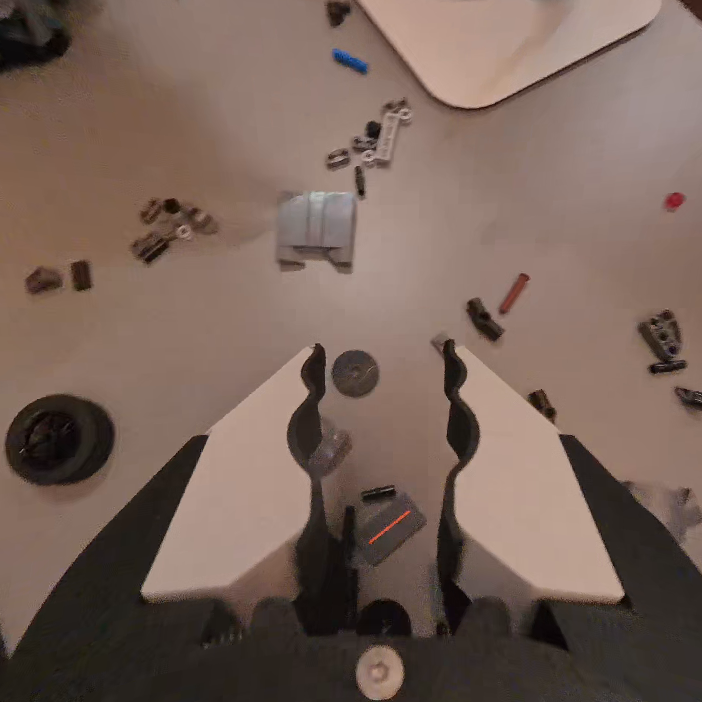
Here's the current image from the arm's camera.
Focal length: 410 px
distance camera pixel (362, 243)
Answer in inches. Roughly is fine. 9 inches
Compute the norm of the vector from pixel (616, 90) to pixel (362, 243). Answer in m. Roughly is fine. 0.18 meters
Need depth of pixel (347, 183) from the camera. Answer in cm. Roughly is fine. 25 centimeters
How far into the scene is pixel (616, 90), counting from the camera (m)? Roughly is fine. 0.25 meters
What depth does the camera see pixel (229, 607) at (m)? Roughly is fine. 0.06 meters
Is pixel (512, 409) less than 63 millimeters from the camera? no
